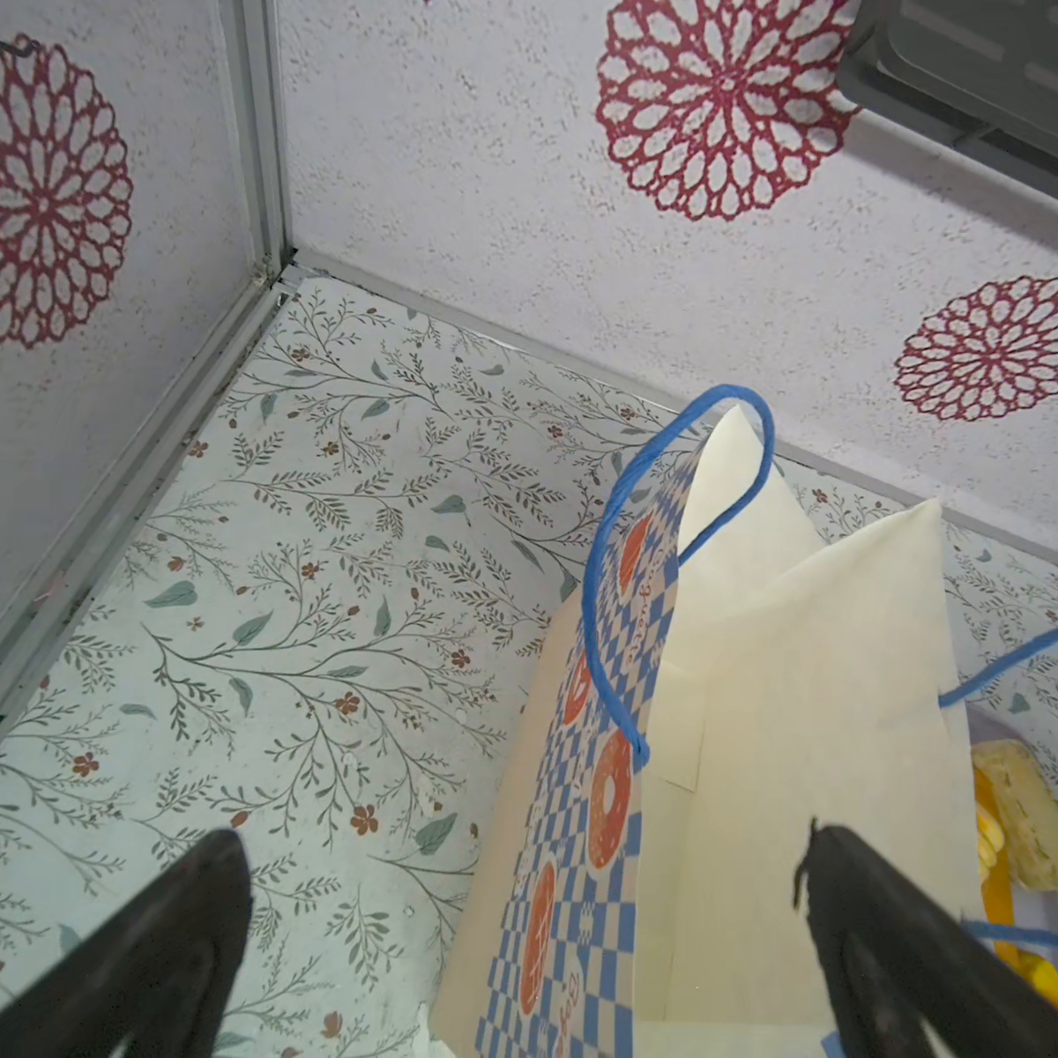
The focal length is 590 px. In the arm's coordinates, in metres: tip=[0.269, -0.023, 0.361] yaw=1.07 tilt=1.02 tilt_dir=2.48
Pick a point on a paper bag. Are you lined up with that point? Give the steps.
Paper bag: at (588, 967)
Where the gripper would land if lowered straight down: (392, 892)
Offset right in the picture ≈ 0.050 m
Offset up in the picture ≈ -0.023 m
Picture right, in the arm's axes = (cos(yaw), sin(yaw)) = (cos(1.07), sin(1.07)) = (0.480, 0.877)
Picture up, in the arm's axes = (-sin(yaw), cos(yaw)) = (-0.877, 0.480)
Move = offset right * picture right + offset up * picture up = 0.050 * (0.480, 0.877) + (-0.023) * (-0.877, 0.480) = (0.044, 0.033) m
New position = tip + move = (0.269, -0.023) + (0.044, 0.033) = (0.313, 0.010) m
Distance to move = sqrt(0.044^2 + 0.033^2) = 0.055 m
Lined up (within 0.02 m)? 0.055 >= 0.02, so no
